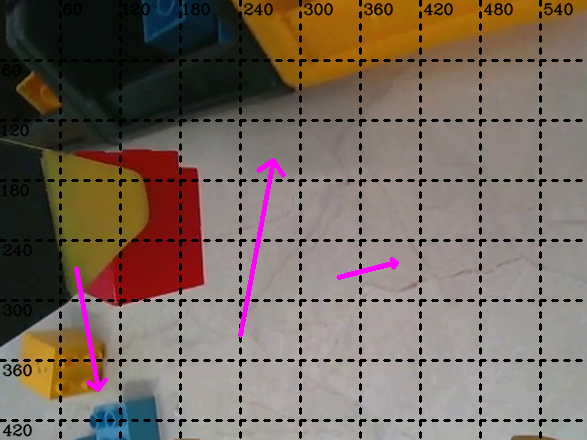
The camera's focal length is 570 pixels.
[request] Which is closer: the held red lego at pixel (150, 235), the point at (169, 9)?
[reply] the held red lego at pixel (150, 235)
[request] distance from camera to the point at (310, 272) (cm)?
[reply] 25.6 centimeters
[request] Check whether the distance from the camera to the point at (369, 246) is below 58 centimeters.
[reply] yes
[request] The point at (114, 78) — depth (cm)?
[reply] 29.8 centimeters
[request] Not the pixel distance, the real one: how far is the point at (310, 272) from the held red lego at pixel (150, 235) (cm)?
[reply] 10.1 centimeters
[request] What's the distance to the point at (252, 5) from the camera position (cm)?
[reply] 20.5 centimeters
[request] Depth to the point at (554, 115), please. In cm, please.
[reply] 19.1 centimeters
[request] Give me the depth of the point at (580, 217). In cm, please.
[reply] 18.2 centimeters
